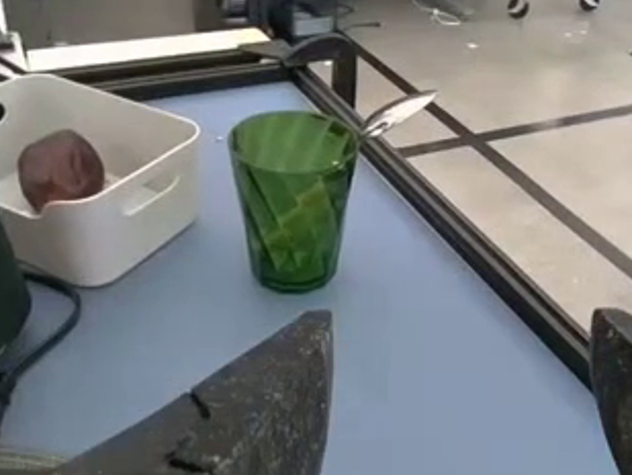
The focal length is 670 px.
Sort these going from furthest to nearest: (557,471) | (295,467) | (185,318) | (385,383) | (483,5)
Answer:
1. (483,5)
2. (185,318)
3. (385,383)
4. (557,471)
5. (295,467)

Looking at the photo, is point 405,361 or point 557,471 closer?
point 557,471

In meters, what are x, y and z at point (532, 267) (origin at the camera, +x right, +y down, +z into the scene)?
(0.602, 0.082, 1.760)

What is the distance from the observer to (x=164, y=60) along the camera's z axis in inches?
30.07

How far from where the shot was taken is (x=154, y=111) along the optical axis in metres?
0.54

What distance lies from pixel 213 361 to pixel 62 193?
18.7cm

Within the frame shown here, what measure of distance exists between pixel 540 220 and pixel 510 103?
0.83 metres

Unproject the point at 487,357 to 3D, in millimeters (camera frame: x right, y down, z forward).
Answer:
(117, 81, 436)

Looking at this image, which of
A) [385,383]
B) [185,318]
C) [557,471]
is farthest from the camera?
[185,318]

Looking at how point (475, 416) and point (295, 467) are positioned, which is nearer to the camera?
point (295, 467)

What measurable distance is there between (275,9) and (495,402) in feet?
9.09

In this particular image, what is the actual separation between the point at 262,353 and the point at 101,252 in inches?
16.14

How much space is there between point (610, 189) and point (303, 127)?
189.3 cm

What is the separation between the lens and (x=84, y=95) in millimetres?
565

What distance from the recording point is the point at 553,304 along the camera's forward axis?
454mm

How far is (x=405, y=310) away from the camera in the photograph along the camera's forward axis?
473mm

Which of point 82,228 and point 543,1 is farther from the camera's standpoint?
point 543,1

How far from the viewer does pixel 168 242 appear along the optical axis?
0.54m

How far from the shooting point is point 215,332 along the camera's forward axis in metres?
0.46

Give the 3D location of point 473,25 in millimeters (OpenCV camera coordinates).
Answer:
(830, -1115, 3340)

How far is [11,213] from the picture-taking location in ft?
1.52

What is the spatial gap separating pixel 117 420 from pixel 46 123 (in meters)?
0.30

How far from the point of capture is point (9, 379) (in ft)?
1.35
